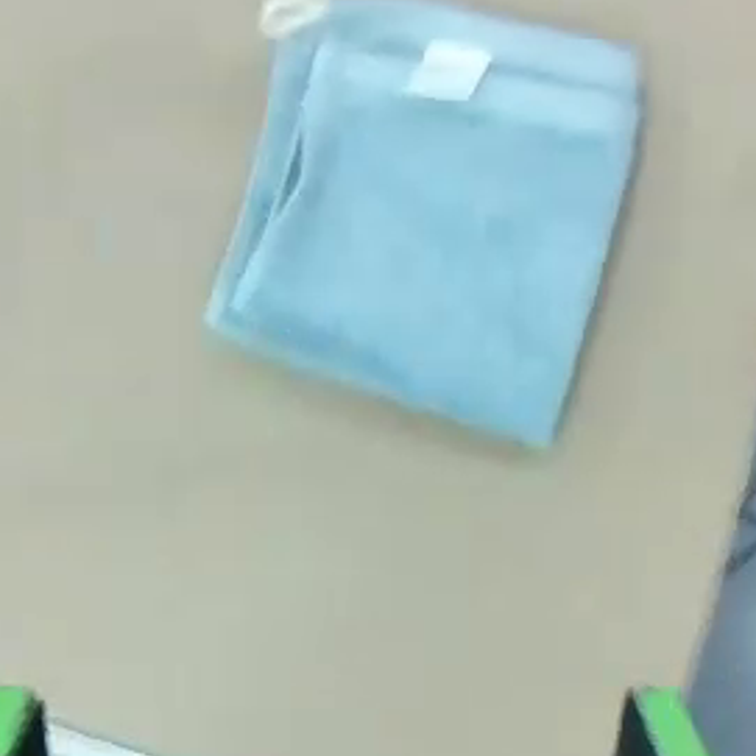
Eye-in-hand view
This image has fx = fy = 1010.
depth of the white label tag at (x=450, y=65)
Approximately 18.1 in.
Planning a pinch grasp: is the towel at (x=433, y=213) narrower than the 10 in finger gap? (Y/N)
Y.
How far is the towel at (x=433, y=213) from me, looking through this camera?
Approximately 18.2 in.
